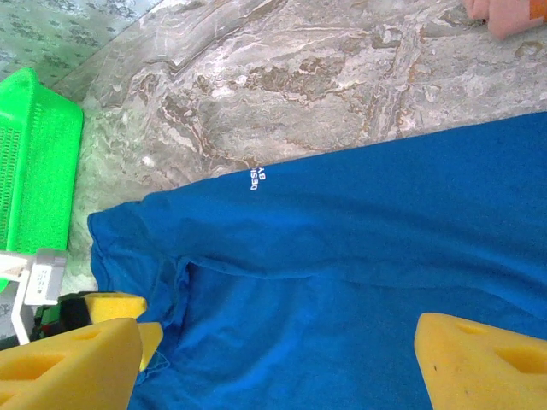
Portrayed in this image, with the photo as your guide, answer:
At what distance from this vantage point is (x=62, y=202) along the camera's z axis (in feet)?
1.906

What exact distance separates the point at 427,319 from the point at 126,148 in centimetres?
52.0

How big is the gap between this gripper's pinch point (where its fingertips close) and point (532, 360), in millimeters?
59

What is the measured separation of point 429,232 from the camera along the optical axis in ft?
0.799

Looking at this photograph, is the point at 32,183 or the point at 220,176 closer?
the point at 220,176

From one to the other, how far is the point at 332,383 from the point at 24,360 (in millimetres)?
252

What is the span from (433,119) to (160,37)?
0.424 metres

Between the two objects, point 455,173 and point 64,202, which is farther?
point 64,202

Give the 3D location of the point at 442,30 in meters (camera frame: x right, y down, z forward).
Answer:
(0.131, -0.137, 0.257)

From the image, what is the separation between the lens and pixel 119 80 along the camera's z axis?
557 mm

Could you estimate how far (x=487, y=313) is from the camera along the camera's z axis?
0.217 m

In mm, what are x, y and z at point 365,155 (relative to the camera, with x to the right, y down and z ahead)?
(76, -42, 281)

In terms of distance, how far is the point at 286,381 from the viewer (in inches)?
11.71

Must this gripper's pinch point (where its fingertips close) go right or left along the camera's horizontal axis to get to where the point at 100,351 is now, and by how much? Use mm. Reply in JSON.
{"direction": "left", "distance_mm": 41}

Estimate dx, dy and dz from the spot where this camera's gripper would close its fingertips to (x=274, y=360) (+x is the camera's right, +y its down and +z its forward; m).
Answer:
(-0.001, 0.107, 0.213)

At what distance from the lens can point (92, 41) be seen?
0.595 metres

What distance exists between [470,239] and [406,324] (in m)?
0.077

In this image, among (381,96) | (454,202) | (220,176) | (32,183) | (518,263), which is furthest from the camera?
(32,183)

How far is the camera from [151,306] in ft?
1.311

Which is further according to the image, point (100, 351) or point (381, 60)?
point (381, 60)

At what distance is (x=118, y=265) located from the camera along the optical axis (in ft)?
1.499

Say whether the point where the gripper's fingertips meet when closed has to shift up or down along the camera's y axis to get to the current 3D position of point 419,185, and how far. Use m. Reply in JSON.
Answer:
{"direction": "up", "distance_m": 0.050}

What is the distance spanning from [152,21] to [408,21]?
1.341ft

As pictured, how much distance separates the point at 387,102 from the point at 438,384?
240 millimetres

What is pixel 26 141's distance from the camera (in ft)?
1.682

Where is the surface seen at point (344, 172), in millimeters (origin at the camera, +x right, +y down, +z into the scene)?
(61, -28, 290)

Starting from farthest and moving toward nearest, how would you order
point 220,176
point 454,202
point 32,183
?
1. point 32,183
2. point 220,176
3. point 454,202
